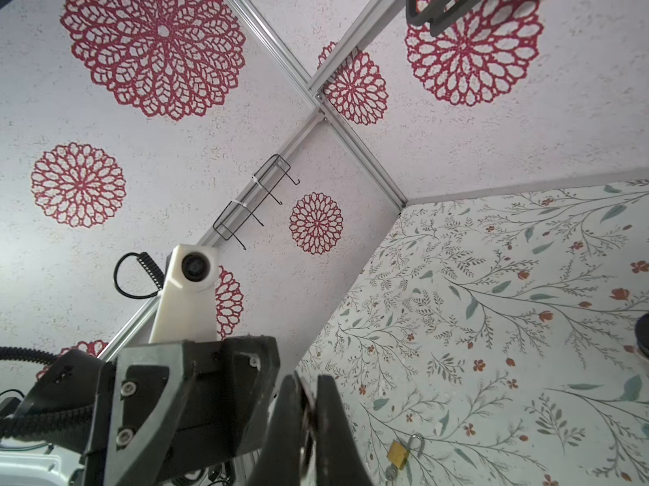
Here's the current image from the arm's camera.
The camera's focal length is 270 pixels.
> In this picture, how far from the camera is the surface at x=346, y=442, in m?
0.066
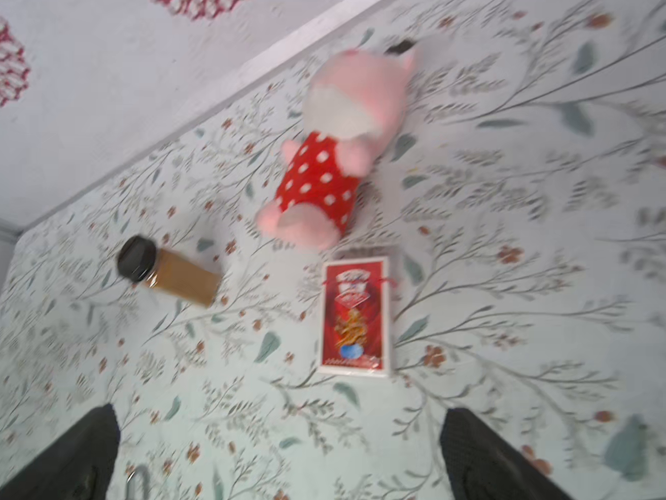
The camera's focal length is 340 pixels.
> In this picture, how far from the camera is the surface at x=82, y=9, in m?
0.391
